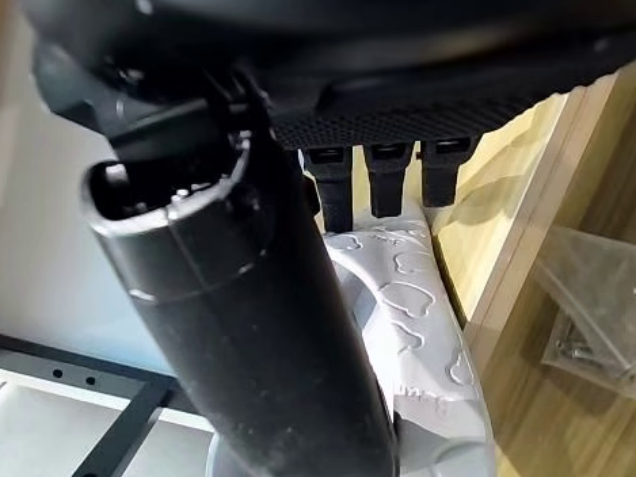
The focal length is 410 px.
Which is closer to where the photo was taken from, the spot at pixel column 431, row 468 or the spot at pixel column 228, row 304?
The spot at pixel column 228, row 304
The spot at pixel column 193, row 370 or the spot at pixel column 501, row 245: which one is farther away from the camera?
The spot at pixel column 501, row 245
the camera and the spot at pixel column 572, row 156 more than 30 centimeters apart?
No
